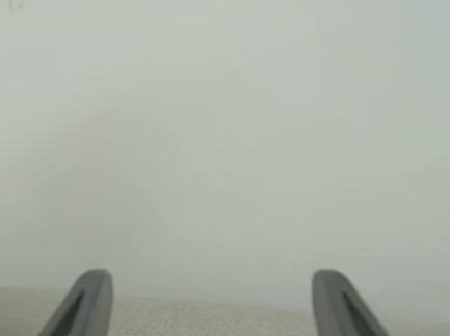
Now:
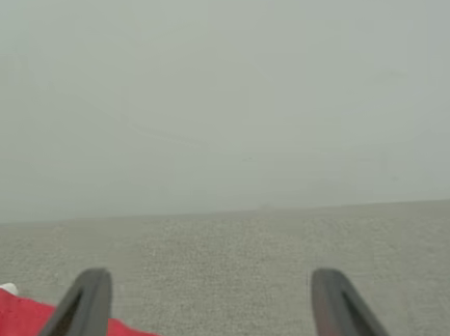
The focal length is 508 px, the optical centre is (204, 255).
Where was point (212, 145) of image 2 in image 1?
[331, 231]
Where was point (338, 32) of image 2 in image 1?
out of view
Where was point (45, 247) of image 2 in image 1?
out of view
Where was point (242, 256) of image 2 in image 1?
out of view
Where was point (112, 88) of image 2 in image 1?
[234, 163]
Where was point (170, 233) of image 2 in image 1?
out of view
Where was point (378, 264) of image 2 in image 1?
out of view
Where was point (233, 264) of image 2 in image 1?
out of view
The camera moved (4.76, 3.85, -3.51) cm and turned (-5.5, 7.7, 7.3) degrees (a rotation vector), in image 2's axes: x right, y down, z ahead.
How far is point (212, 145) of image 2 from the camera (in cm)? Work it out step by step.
Match in image 1: (331, 231)
Lens distortion: small
Without the rotation = (331, 231) rotated by (5.5, -7.7, -7.3) degrees = (254, 171)
Shift in x = 254 - 212 = 42 px
Pixels from centre = 254 - 204 = 50 px
Depth = (focal length * move right - pixels from centre * move ahead) / shift = (508 * 4.76 - 50 * (-3.51)) / 42 = (2418.08 - (-175.5)) / 42 = 2593.58 / 42 = 61.8 cm
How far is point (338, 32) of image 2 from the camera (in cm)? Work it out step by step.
Match in image 1: out of view, so can't triangulate
Estimated depth ~ 53.8 cm
